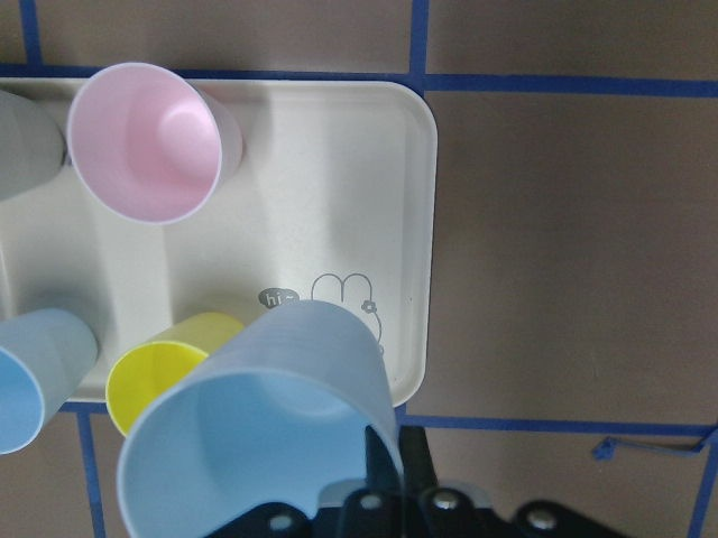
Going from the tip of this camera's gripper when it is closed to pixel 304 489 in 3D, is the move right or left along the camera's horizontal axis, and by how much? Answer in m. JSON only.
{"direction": "left", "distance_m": 0.032}

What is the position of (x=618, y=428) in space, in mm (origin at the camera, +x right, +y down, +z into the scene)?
(191, 117, 386)

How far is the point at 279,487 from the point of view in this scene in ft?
0.573

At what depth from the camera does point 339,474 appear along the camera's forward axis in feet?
0.583

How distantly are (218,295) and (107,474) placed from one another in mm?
181

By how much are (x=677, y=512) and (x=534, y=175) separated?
11.50 inches

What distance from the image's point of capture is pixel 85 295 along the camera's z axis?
1.202 feet

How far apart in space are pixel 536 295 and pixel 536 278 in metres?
0.012

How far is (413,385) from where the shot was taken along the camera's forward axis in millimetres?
372

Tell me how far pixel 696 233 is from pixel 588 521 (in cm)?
30.7

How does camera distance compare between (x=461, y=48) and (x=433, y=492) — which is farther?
(x=461, y=48)

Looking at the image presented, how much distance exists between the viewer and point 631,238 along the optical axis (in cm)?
34.7

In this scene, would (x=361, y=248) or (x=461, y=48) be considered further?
(x=361, y=248)

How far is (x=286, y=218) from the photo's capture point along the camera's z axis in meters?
0.348

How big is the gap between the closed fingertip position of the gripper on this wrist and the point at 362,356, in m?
0.033

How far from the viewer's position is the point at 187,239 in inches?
13.94

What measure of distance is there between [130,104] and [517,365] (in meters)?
0.302

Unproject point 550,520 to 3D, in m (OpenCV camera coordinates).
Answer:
(0.038, 0.050, 0.103)

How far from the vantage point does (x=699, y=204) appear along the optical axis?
1.115ft

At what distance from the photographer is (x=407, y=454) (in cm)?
13.9

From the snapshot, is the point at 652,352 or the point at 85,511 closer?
the point at 652,352

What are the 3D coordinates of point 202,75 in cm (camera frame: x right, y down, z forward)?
(-10.0, -12.3, 32.7)

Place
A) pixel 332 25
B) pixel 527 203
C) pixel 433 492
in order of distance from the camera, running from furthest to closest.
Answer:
pixel 527 203 > pixel 332 25 > pixel 433 492

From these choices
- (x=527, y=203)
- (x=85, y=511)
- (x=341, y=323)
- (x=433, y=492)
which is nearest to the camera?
(x=433, y=492)

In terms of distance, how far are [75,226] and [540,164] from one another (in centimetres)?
31.2

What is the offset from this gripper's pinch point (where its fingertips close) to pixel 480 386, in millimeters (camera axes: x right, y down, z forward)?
(74, 27, 220)

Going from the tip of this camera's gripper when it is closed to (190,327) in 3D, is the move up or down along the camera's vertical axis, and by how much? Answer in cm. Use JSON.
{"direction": "up", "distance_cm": 2.2}
